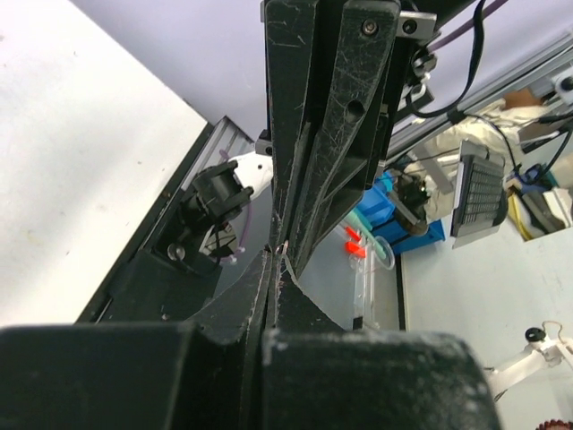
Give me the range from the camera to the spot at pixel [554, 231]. 217.3 centimeters
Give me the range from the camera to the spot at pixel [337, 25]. 15.4 centimeters
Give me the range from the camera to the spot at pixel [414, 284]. 263.9 centimeters
